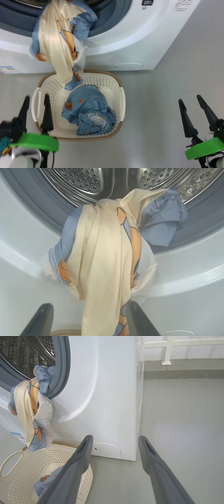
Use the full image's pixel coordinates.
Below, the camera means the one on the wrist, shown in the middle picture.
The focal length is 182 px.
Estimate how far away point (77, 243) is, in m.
0.21
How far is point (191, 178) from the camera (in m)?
0.46
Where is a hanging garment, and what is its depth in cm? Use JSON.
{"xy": [103, 267], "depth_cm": 21.2}
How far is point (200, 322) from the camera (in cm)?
34.9
